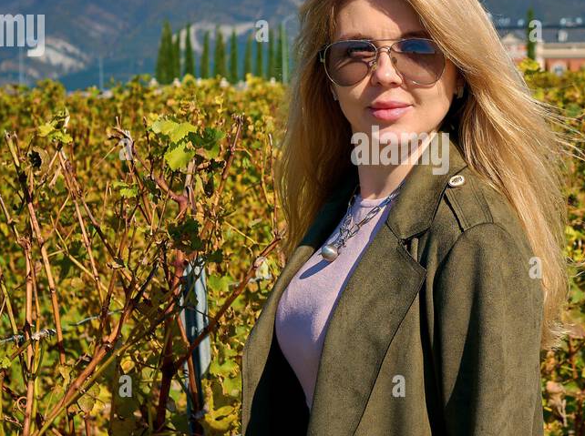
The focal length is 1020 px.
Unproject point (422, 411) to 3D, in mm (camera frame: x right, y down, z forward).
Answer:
(236, 353, 1849)

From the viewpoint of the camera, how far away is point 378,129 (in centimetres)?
210

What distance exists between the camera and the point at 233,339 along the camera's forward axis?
297 centimetres

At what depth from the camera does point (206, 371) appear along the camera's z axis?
2922 mm

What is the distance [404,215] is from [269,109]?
601cm

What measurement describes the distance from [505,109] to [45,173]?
1.13 metres

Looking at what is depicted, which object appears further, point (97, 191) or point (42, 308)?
point (97, 191)

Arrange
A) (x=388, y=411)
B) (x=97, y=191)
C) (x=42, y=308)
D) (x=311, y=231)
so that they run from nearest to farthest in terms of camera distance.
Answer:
1. (x=388, y=411)
2. (x=311, y=231)
3. (x=42, y=308)
4. (x=97, y=191)

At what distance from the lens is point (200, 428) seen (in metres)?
2.85

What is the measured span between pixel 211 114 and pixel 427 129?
7.42 feet

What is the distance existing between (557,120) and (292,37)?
0.68 metres

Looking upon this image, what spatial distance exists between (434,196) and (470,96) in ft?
0.99

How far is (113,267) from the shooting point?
101 inches

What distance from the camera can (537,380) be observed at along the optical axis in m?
1.82

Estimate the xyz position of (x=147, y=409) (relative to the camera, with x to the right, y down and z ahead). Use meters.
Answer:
(-0.40, 0.54, 2.93)

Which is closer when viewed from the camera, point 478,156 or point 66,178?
point 478,156

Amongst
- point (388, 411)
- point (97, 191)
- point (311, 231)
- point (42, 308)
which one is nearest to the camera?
point (388, 411)

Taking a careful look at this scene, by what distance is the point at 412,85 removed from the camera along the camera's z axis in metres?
2.03

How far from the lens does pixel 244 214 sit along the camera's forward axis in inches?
249

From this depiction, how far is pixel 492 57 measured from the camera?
80.3 inches

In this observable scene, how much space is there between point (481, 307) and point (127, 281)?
4.00 ft

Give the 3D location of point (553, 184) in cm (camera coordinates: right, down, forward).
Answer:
(54, -7, 207)
